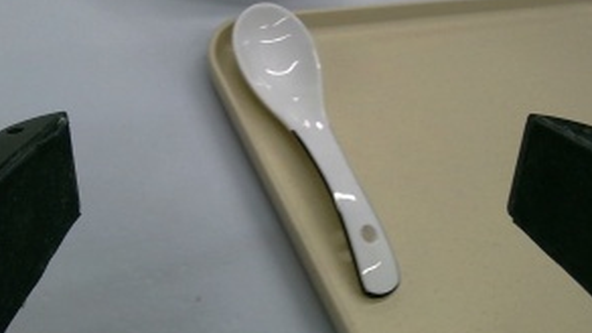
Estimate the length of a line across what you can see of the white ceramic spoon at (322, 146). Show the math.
Real size: about 13.6 cm
Edge pixels: (252, 6), (393, 289)
Apparent size = sqrt((393 - 252)^2 + (289 - 6)^2) = 316 px
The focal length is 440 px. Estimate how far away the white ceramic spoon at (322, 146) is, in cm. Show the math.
Depth = focal length * real size / apparent size = 440 * 13.6 / 316 = 18.9 cm
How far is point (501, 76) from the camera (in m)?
0.26
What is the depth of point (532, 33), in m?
0.31
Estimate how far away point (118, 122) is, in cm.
18.2
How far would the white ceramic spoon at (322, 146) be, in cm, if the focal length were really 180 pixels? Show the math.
Depth = focal length * real size / apparent size = 180 * 13.6 / 316 = 7.7 cm
